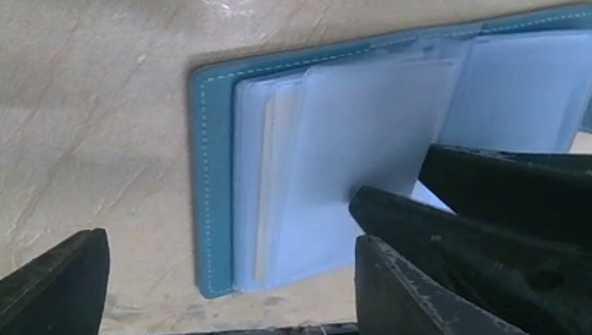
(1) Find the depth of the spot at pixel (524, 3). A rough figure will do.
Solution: 217 mm.
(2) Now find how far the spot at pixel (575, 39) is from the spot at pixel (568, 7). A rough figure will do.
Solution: 12 mm.
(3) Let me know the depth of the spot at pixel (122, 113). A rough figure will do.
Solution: 179 mm.
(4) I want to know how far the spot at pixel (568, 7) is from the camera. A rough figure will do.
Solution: 225 mm.
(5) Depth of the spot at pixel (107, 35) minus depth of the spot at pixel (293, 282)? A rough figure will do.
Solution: -87 mm.
